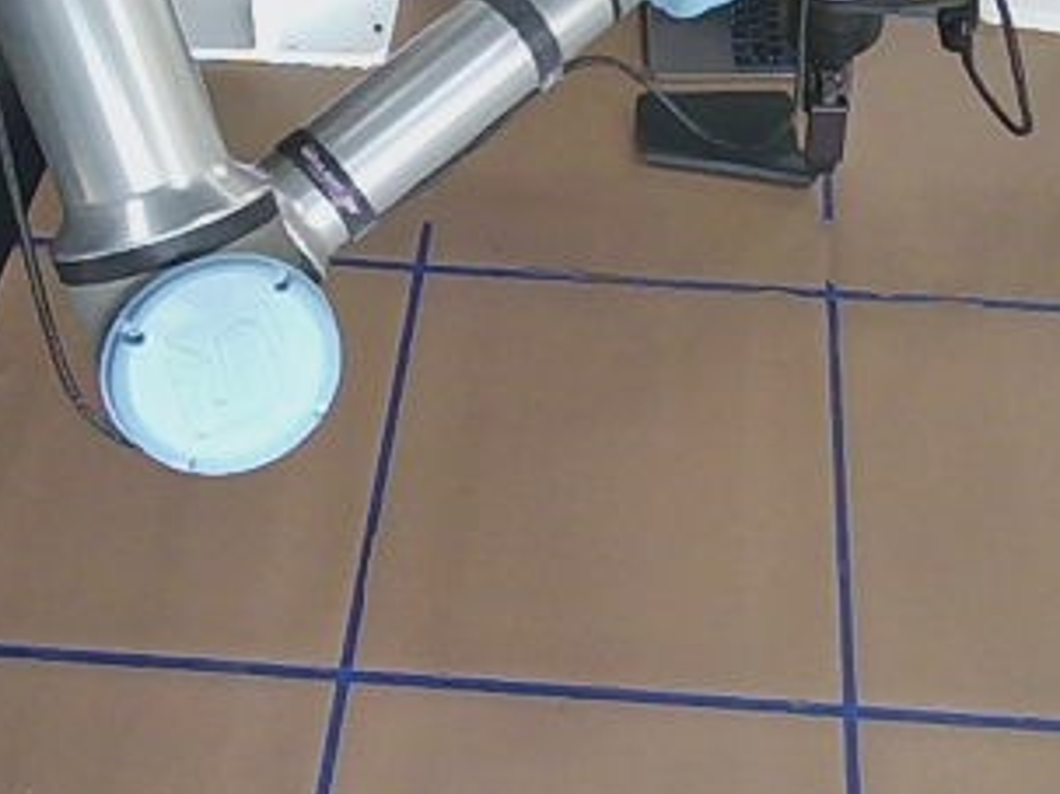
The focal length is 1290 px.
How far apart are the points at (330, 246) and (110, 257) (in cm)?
21.0
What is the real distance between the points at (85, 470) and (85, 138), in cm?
58.9
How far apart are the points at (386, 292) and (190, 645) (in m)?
0.373
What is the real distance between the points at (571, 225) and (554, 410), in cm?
21.5
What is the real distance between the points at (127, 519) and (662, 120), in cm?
65.3
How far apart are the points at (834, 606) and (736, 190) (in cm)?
44.8
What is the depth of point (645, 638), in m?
1.041
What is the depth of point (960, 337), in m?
1.207
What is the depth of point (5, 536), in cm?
109.3
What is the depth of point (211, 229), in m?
0.628
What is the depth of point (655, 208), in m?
1.299
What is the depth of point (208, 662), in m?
1.030
